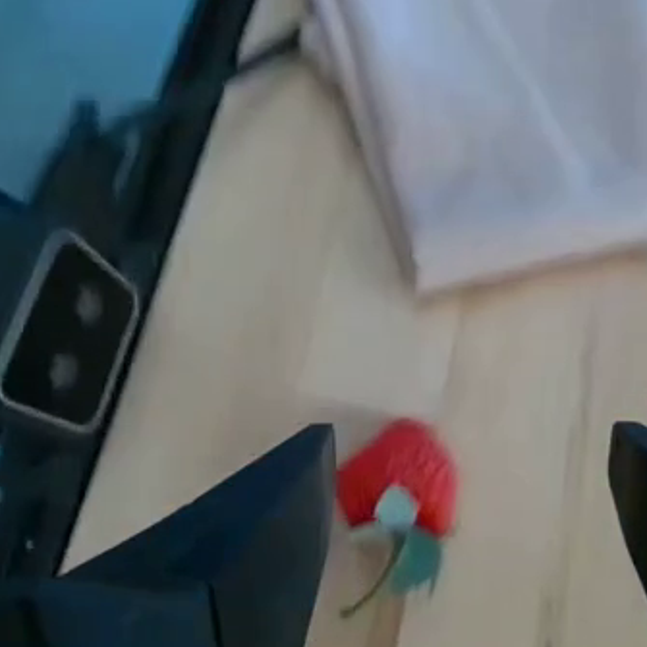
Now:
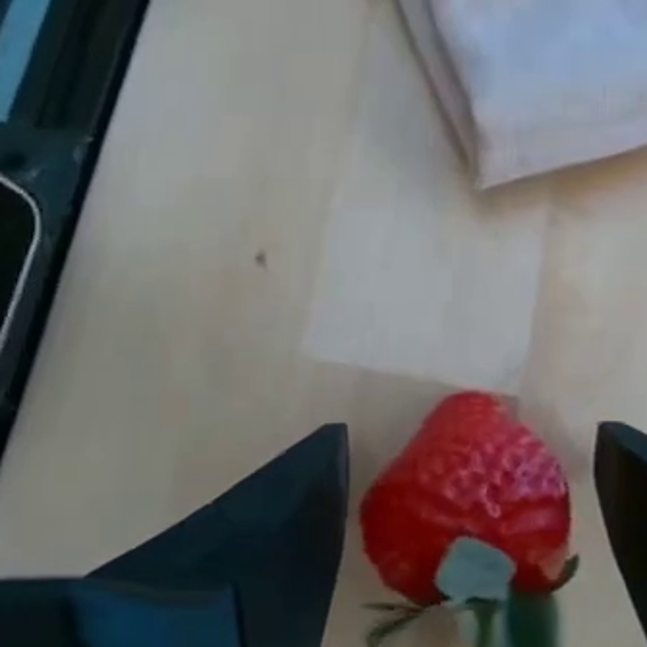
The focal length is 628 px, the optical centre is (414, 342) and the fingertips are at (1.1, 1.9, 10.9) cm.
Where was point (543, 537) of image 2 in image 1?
[436, 506]
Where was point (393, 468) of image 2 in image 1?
[353, 459]
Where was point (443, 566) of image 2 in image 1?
[379, 504]
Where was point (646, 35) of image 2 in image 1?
[519, 202]
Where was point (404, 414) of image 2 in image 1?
[361, 429]
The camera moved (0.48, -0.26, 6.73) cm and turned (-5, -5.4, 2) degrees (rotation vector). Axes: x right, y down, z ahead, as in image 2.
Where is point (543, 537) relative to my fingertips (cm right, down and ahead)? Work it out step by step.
In image 1: (436, 506)
Lens distortion: small
Without the rotation = (436, 506) rotated by (5, 5.4, -2) degrees = (499, 448)
Parallax in y = 448 − 537 = -89 px
Pixels from centre = 448 − 342 = 106 px
Depth = (focal length × move down − pixels from centre × move ahead) / parallax = (628 × (-0.26) − 106 × 6.73) / (-89) = (-163.28 − 713.38) / (-89) = -876.66 / (-89) = 9.9 cm
Right of the camera = (x − centre x) × depth / focal length = (543 − 414) × 9.9 / 628 = 2.0 cm
Down from the camera = (y − centre y) × depth / focal length = (537 − 342) × 9.9 / 628 = 3.1 cm
Offset = (right, down, depth) − fingertips = (2.0, 3.1, 9.9) − (1.1, 1.9, 10.9) = (0.9, 1.2, -1.0) cm
Between the fingers? yes
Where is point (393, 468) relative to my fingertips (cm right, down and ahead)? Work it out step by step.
In image 1: (353, 459)
Lens distortion: small
Without the rotation = (353, 459) rotated by (5, 5.4, -2) degrees = (416, 404)
Parallax in y = 404 − 468 = -64 px
Pixels from centre = 404 − 342 = 62 px
Depth = (focal length × move down − pixels from centre × move ahead) / parallax = (628 × (-0.26) − 62 × 6.73) / (-64) = (-163.28 − 417.26) / (-64) = -580.54 / (-64) = 9.1 cm
Right of the camera = (x − centre x) × depth / focal length = (393 − 414) × 9.1 / 628 = -0.3 cm
Down from the camera = (y − centre y) × depth / focal length = (468 − 342) × 9.1 / 628 = 1.8 cm
Offset = (right, down, depth) − fingertips = (-0.3, 1.8, 9.1) − (1.1, 1.9, 10.9) = (-1.4, -0.1, -1.8) cm
Between the fingers? yes
